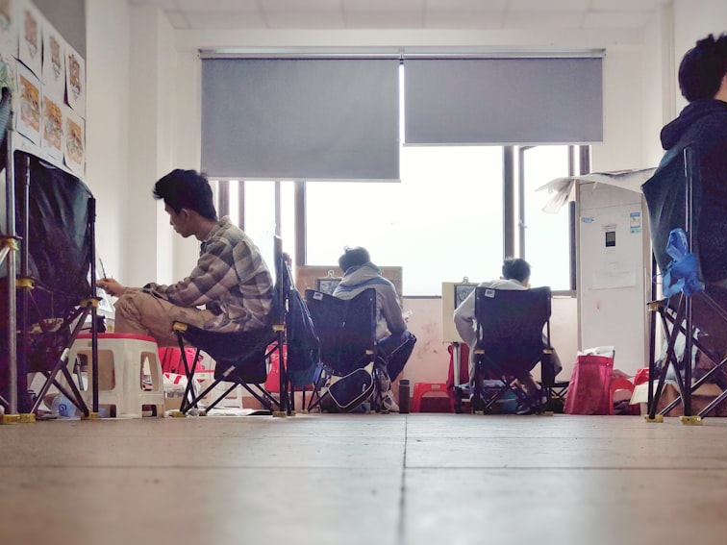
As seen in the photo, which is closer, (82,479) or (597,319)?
(82,479)

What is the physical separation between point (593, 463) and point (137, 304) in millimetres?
2669

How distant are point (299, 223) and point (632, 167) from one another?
2.79m

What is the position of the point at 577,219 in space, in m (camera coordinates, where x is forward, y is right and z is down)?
(6.74, 1.61, -0.40)

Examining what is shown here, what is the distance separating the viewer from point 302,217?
25.2 feet

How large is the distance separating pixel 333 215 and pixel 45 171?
5009mm

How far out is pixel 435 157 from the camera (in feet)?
25.2

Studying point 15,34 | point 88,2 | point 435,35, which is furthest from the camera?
point 435,35

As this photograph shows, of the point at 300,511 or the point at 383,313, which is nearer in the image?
the point at 300,511

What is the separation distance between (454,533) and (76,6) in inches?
235

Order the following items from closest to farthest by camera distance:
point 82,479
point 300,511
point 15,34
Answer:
1. point 300,511
2. point 82,479
3. point 15,34

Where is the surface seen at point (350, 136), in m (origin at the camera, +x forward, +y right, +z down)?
(7.47, -0.11, -1.12)

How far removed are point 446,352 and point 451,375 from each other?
2.14 feet

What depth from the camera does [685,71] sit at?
2.67m

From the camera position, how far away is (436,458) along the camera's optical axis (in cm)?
117

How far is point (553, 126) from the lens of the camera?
7371mm

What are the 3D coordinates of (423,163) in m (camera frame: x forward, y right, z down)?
(7.70, 0.51, -0.93)

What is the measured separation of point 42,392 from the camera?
263cm

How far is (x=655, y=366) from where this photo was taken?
2.97m

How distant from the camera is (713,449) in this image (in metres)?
1.29

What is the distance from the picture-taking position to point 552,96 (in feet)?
24.2

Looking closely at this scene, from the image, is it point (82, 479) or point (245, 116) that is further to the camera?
point (245, 116)

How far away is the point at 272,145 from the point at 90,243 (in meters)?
4.54
